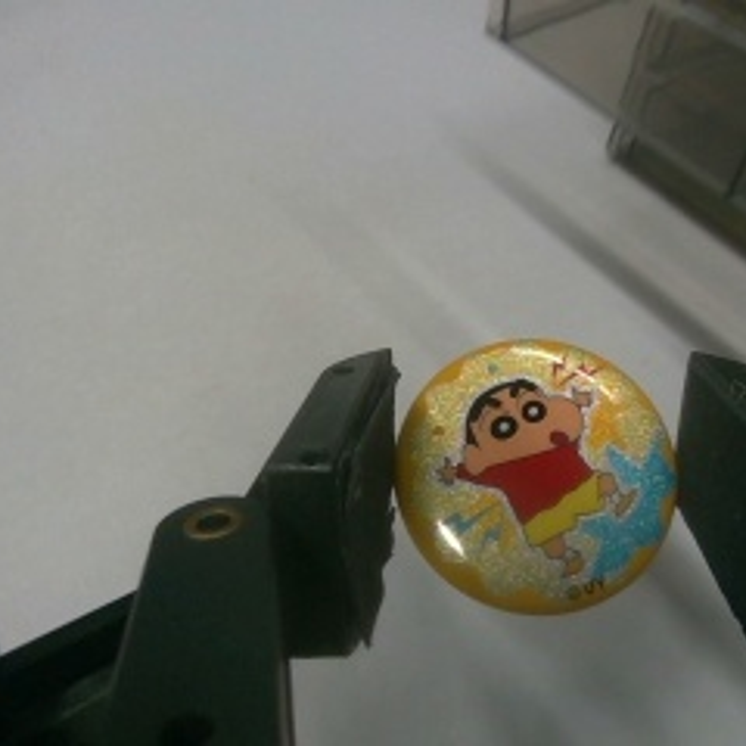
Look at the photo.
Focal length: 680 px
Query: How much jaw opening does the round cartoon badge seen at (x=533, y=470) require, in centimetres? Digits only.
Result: 4
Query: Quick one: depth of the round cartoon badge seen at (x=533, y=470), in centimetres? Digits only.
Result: 9
